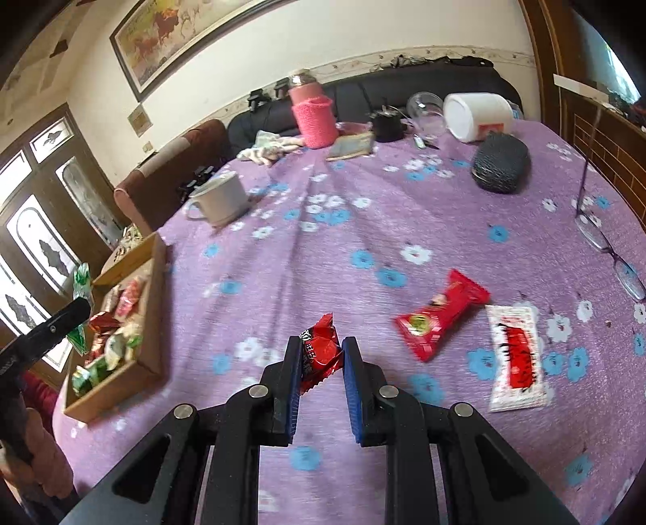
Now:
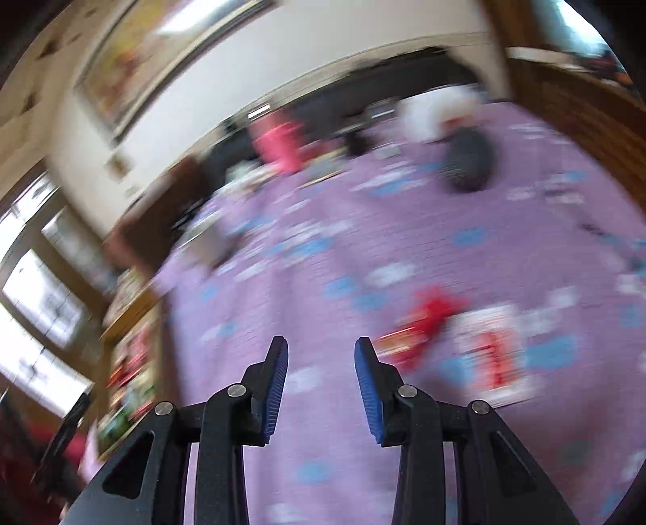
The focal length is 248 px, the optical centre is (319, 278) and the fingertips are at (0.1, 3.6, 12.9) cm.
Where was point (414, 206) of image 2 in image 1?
[441, 196]
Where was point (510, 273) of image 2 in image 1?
[533, 277]
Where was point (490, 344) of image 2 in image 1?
[510, 342]
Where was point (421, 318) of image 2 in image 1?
[440, 303]
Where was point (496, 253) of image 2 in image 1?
[521, 254]
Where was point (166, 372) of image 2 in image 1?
[156, 325]
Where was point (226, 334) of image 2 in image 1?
[226, 294]
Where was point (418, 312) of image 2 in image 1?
[438, 297]
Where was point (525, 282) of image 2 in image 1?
[547, 289]
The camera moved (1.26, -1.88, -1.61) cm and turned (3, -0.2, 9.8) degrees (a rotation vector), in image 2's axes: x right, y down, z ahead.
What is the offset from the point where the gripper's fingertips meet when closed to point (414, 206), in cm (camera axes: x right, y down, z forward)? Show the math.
In image 1: (441, 196)
Lens distortion: too large to triangulate
Estimated depth ≈ 26.3 cm
Right of the camera ≈ 11.0 cm
Down from the camera ≈ -8.3 cm
From the fingertips = (right, down, depth) - fingertips = (11.0, -8.3, 26.3) - (0.1, 3.6, 12.9) = (10.9, -11.9, 13.4) cm
Between the fingers? no
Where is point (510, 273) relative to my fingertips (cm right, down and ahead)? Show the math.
In image 1: (533, 277)
Lens distortion: too large to triangulate
Estimated depth ≈ 15.9 cm
Right of the camera ≈ 15.7 cm
Down from the camera ≈ -0.4 cm
From the fingertips = (right, down, depth) - fingertips = (15.7, -0.4, 15.9) - (0.1, 3.6, 12.9) = (15.6, -4.0, 3.0) cm
Between the fingers? no
